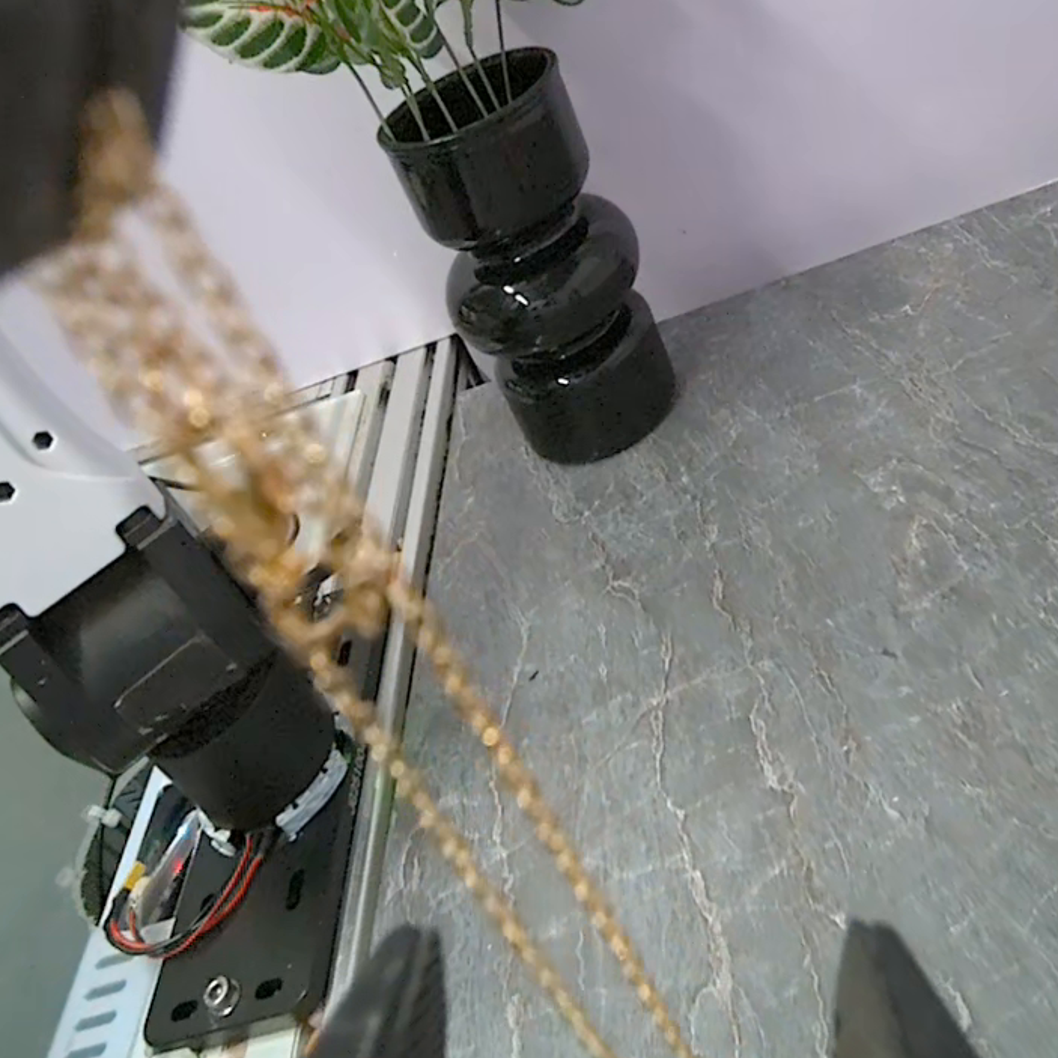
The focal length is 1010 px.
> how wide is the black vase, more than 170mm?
No.
